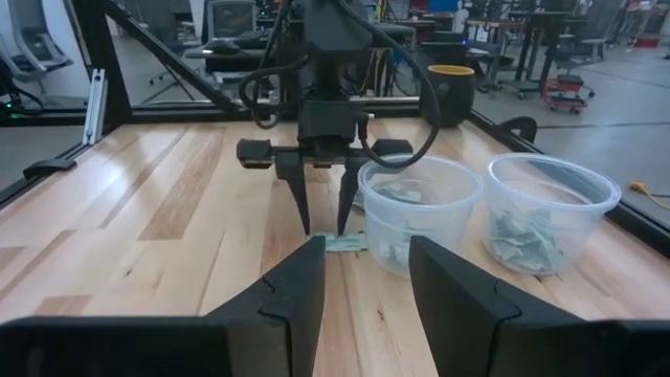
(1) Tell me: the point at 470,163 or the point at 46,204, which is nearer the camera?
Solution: point at 46,204
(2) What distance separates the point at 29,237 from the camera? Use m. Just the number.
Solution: 0.361
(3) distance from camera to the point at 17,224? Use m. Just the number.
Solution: 0.379
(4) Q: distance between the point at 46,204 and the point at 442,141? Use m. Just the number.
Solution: 0.599
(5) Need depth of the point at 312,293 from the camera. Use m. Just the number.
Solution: 0.079
